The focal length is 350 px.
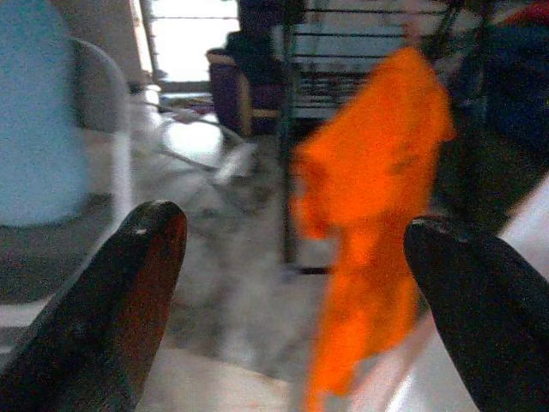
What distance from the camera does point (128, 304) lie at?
2.49 inches

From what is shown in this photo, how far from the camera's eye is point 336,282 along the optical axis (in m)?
0.535

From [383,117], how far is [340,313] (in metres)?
0.314

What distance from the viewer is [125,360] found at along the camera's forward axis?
0.210 ft

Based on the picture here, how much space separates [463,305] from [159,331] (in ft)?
0.231

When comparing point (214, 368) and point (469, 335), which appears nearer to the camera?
point (469, 335)

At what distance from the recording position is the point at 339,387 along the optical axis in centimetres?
60.8

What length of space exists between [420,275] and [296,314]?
0.956 meters

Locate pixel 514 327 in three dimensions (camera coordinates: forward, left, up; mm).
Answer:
(60, -42, -22)

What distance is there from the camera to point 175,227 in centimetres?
9.2

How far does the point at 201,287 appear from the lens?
107.5 cm

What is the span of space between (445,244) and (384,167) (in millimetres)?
376

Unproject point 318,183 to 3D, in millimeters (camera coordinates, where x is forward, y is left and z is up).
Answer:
(376, -45, 23)

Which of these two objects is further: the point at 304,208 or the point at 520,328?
the point at 304,208

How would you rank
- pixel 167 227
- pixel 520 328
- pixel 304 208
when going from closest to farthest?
pixel 520 328
pixel 167 227
pixel 304 208

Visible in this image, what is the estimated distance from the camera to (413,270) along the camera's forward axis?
0.100m

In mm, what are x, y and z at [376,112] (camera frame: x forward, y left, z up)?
(411, -117, 109)

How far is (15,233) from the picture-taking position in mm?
662

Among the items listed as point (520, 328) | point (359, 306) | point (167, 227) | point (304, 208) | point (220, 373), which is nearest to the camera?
point (520, 328)

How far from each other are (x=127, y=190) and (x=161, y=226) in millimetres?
681

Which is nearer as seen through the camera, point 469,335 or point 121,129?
point 469,335

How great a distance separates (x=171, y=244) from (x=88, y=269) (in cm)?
2.4

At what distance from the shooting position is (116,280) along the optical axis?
63mm
